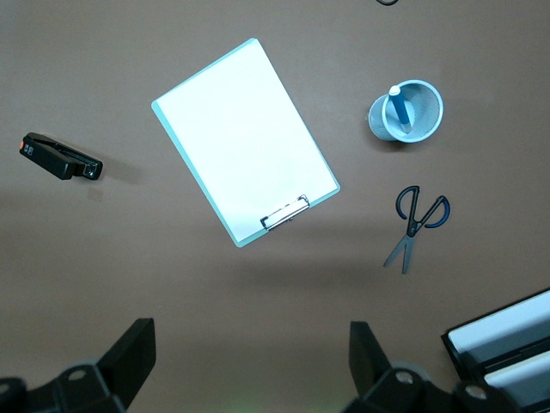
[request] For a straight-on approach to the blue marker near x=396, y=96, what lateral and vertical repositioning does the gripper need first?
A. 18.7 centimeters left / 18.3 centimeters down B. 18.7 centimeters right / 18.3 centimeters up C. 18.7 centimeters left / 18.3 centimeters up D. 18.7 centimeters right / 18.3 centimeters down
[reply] B. 18.7 centimeters right / 18.3 centimeters up
